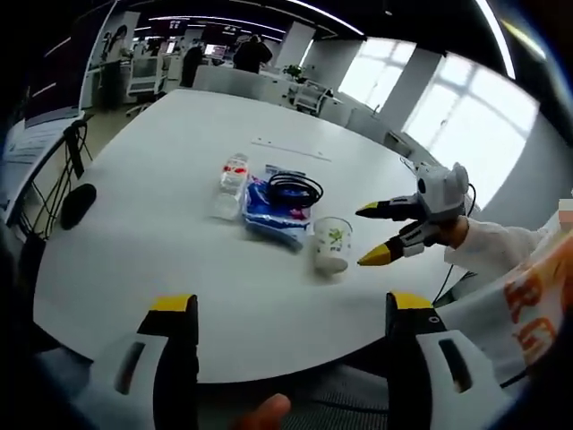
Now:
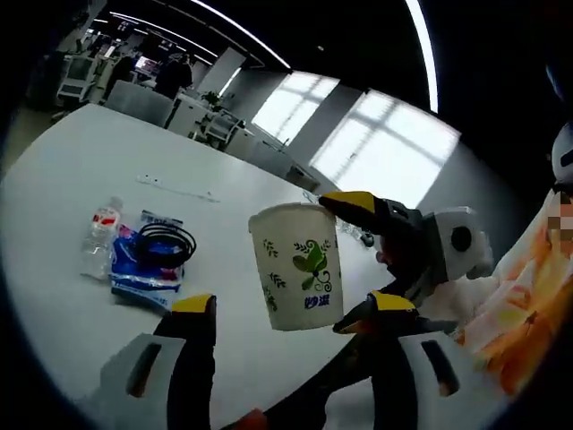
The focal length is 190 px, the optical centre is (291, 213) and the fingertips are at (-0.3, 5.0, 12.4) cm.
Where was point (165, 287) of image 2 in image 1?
[296, 225]
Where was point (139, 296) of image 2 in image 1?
[275, 232]
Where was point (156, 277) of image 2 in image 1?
[287, 217]
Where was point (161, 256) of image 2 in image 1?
[292, 199]
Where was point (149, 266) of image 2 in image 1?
[279, 208]
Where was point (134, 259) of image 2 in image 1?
[267, 201]
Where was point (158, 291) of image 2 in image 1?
[289, 228]
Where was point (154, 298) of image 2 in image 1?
[288, 234]
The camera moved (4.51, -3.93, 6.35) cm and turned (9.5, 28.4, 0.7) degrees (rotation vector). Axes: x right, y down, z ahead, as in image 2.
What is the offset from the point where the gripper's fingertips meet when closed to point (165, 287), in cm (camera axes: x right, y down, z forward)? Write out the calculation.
In image 1: (296, 225)
Lens distortion: too large to triangulate
Depth ≈ 23.1 cm
Right of the camera ≈ -19.9 cm
Down from the camera ≈ 11.6 cm
Offset = (right, down, depth) - fingertips = (-19.9, 11.6, 23.1) - (-0.3, 5.0, 12.4) = (-19.6, 6.6, 10.7) cm
Would closing now pinch that exact spot? no
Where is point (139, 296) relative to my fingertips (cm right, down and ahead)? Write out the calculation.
In image 1: (275, 232)
Lens distortion: too large to triangulate
Depth ≈ 17.9 cm
Right of the camera ≈ -21.3 cm
Down from the camera ≈ 11.7 cm
Offset = (right, down, depth) - fingertips = (-21.3, 11.7, 17.9) - (-0.3, 5.0, 12.4) = (-21.0, 6.7, 5.5) cm
Would closing now pinch that exact spot? no
